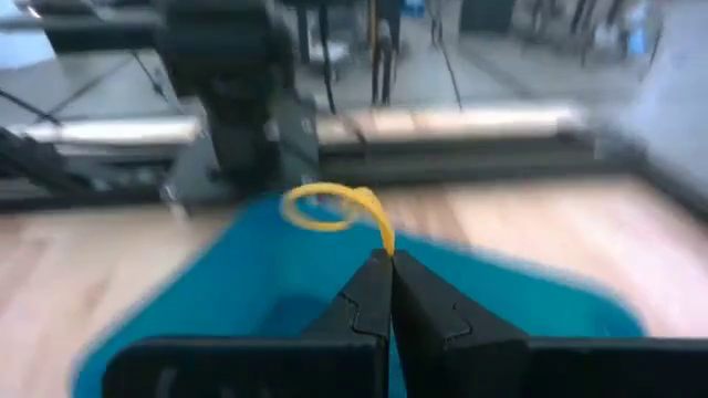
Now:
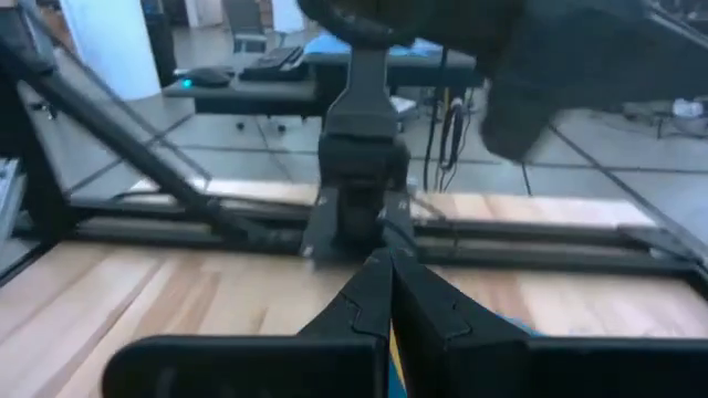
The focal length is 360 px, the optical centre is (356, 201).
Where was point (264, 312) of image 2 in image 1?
[107, 281]
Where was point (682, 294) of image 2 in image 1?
[631, 189]
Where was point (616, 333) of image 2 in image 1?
[564, 241]
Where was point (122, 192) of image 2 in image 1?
out of view
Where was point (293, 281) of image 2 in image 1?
[157, 234]
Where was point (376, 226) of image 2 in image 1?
[265, 149]
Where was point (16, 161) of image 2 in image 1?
out of view
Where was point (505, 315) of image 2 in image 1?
[434, 239]
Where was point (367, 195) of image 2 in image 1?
[241, 105]
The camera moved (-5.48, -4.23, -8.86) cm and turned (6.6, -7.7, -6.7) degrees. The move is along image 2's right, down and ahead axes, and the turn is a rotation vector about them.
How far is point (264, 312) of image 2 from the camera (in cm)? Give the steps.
In image 1: (107, 281)
Lens distortion: small
With the camera's turn undone = (107, 281) rotated by (-6.6, 7.7, 6.7) degrees = (158, 292)
Disparity in x = 158 - 264 = -106 px
Pixels from centre = 158 - 356 = -198 px
Depth = (focal length * move right - pixels from centre * move ahead) / disparity = (360 * (-5.48) - (-198) * (-8.86)) / (-106) = (-1972.8 - 1754.28) / (-106) = -3727.08 / (-106) = 35.2 cm
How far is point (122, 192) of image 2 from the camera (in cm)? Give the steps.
In image 1: out of view, so can't triangulate
Depth ≈ 50.0 cm
